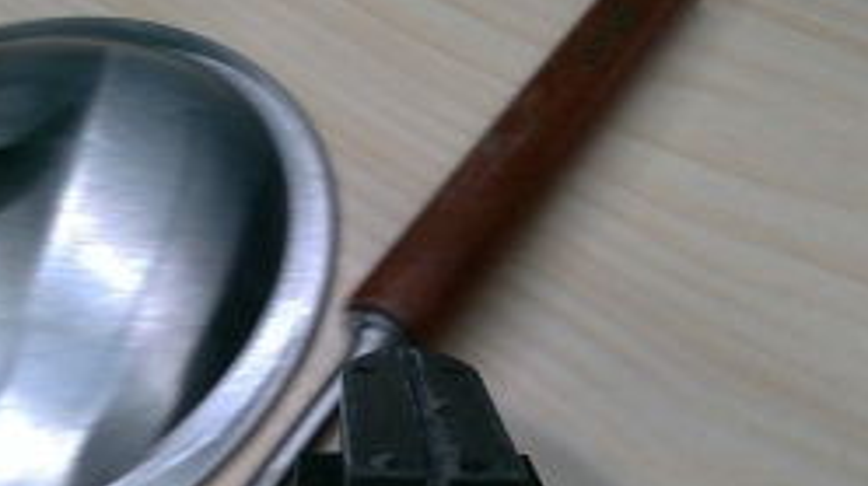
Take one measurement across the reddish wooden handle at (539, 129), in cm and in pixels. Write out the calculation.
Actual size ≈ 1.5 cm
Opposite edges: (509, 105), (569, 153)
Apparent size = √((569 - 509)² + (153 - 105)²) = 77 px
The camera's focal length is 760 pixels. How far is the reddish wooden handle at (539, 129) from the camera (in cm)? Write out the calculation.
Distance from the camera = focal length · actual size / apparent size = 760 · 1.5 / 77 = 14.8 cm
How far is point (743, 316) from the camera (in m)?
0.136
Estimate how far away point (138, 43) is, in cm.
18.3
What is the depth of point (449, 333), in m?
0.142
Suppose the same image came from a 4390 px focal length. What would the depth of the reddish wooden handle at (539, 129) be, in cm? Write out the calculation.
Distance from the camera = focal length · actual size / apparent size = 4390 · 1.5 / 77 = 85.5 cm
